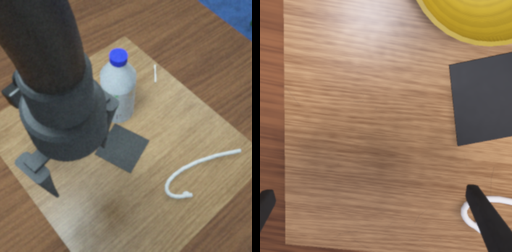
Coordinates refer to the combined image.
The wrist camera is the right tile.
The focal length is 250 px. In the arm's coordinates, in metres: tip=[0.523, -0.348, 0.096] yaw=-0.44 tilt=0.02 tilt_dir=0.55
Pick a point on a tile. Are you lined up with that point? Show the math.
Tile: at (498, 96)
Where the gripper would land: (374, 110)
Offset right in the image ≈ 0.109 m
Offset up in the image ≈ 0.010 m
Image right, in the arm's axes = (cos(yaw), sin(yaw)) = (cos(-0.44), sin(-0.44)) = (0.905, -0.426)
Image up, in the arm's axes = (-sin(yaw), cos(yaw)) = (0.426, 0.905)
Move = offset right × image right + offset up × image up = 0.109 × (0.905, -0.426) + 0.010 × (0.426, 0.905) = (0.103, -0.037) m
Goal = tip + move = (0.523, -0.348) + (0.103, -0.037) = (0.626, -0.385) m
Length of the move = √(0.103² + (-0.037)²) = 0.109 m
Lined up (within 0.02 m)? 0.109 ≥ 0.02, so no
